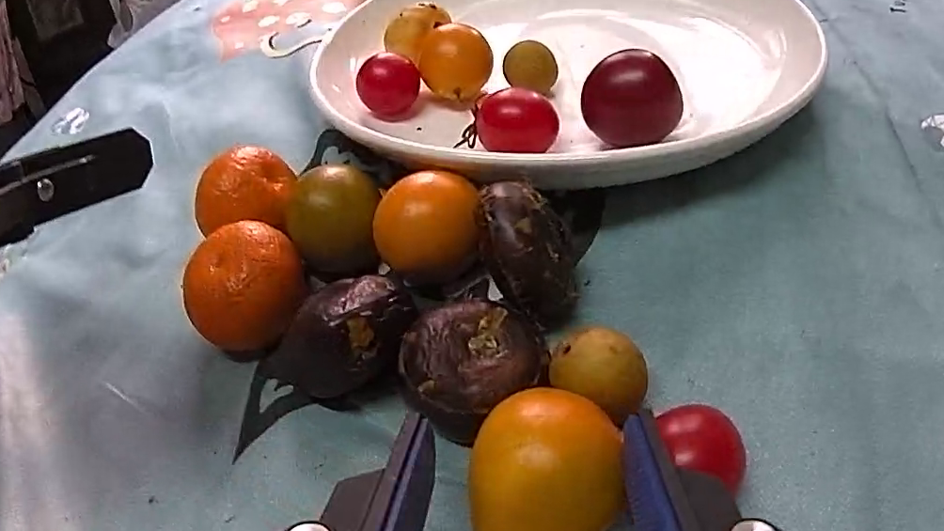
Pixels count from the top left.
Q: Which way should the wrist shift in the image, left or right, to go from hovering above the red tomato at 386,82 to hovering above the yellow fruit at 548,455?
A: right
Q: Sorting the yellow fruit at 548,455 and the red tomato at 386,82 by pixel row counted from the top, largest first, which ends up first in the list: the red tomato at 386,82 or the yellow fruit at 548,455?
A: the yellow fruit
